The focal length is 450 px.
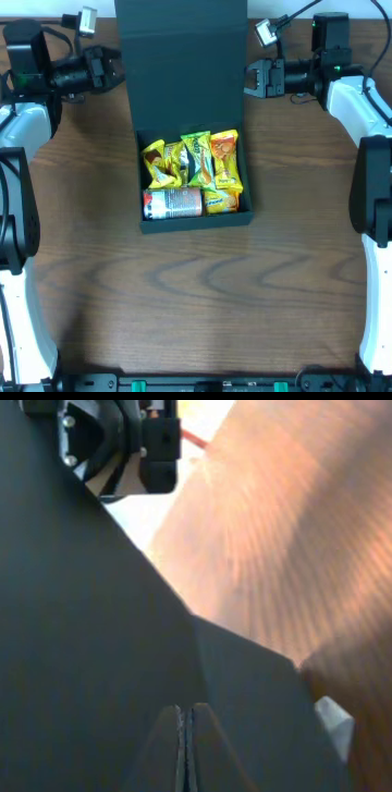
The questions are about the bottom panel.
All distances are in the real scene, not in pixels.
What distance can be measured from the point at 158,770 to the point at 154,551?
2.607ft

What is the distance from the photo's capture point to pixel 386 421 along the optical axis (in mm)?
331

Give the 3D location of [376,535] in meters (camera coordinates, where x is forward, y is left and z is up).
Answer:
(0.287, -0.115, 0.039)

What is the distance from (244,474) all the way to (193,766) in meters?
0.537

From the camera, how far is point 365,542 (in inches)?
11.54

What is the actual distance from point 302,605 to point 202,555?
26.6 centimetres

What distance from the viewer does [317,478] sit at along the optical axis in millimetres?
390

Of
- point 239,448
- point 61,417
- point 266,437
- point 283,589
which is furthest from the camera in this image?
point 239,448

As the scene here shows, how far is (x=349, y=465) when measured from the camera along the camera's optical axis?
0.353 meters

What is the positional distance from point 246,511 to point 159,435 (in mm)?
261

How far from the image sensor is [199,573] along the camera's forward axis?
22.06 inches

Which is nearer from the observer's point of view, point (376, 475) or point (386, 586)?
point (386, 586)

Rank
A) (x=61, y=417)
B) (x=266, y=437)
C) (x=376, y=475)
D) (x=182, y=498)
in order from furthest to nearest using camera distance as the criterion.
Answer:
(x=182, y=498)
(x=266, y=437)
(x=376, y=475)
(x=61, y=417)

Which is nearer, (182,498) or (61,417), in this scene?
(61,417)

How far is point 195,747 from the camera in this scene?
76 millimetres

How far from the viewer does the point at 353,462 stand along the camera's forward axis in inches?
13.67

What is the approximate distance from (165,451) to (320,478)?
174 millimetres

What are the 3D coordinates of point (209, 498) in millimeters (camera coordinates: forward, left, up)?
(673, -19, 149)

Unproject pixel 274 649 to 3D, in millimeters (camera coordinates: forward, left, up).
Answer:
(336, -58, -39)

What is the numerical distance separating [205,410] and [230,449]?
460 millimetres

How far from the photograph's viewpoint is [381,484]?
11.96 inches

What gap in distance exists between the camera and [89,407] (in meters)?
0.218
